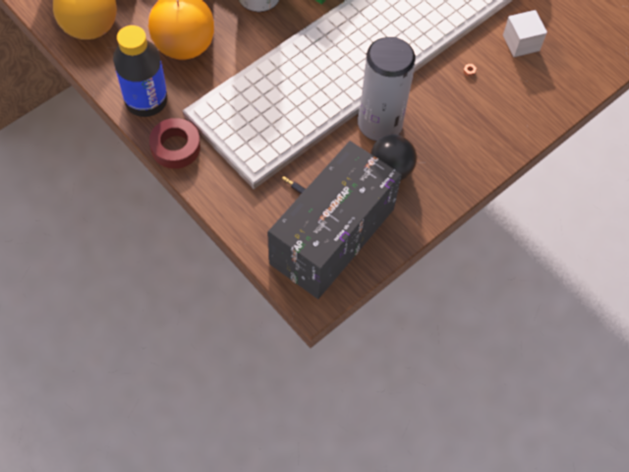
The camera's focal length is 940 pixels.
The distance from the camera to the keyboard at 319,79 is 111.2 centimetres.
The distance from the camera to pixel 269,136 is 107.4 centimetres.
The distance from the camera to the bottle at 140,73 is 102.8 centimetres.
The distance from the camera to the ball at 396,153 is 102.7 centimetres.
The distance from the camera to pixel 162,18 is 108.4 centimetres.
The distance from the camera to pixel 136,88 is 104.9 centimetres.
